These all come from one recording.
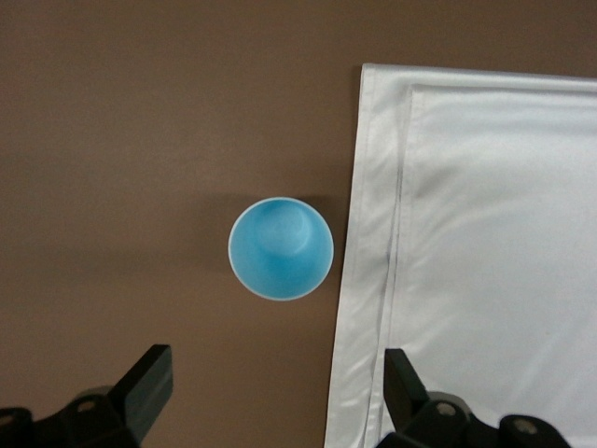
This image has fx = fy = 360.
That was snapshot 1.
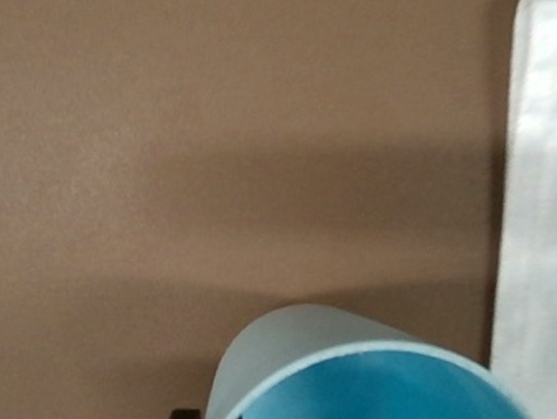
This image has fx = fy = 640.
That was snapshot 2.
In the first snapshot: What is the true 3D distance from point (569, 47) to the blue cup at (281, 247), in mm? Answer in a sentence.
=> A string stretched from point (569, 47) to the blue cup at (281, 247) would measure 315 mm.
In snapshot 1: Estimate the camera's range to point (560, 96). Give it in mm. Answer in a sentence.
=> Measured from the camera, point (560, 96) is 324 mm away.
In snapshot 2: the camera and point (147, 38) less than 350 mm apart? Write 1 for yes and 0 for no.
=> 1
